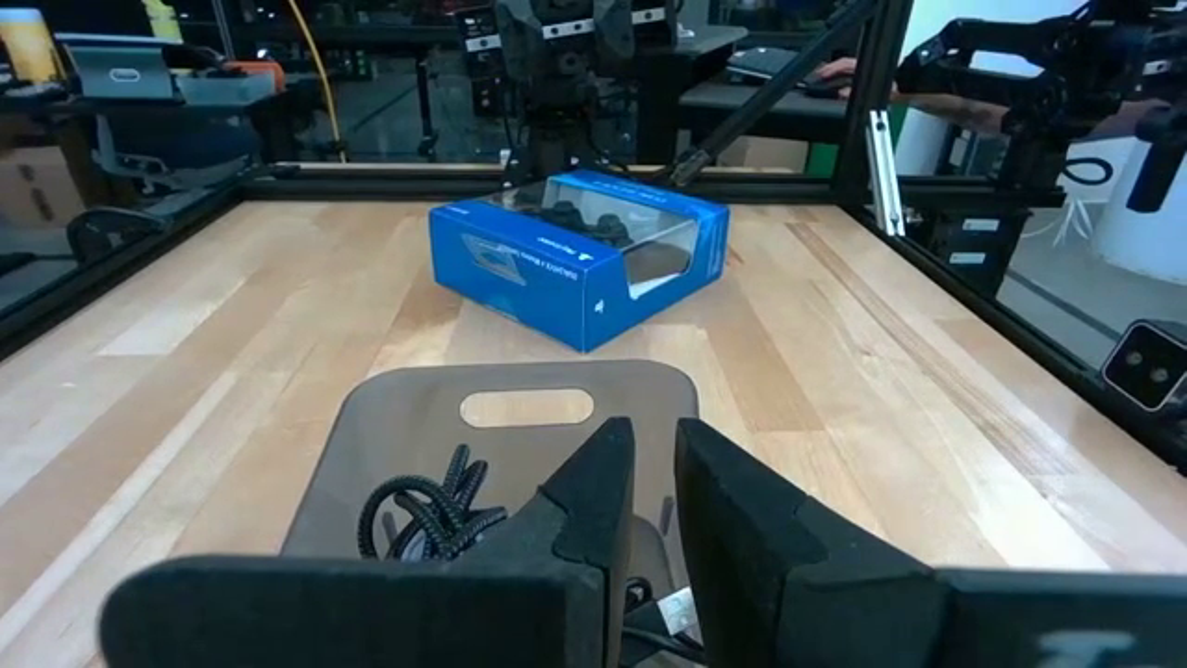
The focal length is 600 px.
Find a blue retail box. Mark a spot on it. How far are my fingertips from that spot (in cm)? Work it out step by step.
Where the fingertips would meet: pixel (654, 445), depth ≈ 11.0 cm
Blue retail box: pixel (583, 249), depth ≈ 42.5 cm
Ahead = object depth − fingertip depth = 42.5 − 11.0 = 31.5 cm
Right of the fingertips ≈ -2.1 cm
Down from the fingertips ≈ -8.3 cm
Distance = √(ahead² + right² + down²) = √(31.5² + (-2.1)² + (-8.3)²) = 32.6 cm
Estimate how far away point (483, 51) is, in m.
0.525
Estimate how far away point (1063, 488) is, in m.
0.319
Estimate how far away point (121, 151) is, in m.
2.524
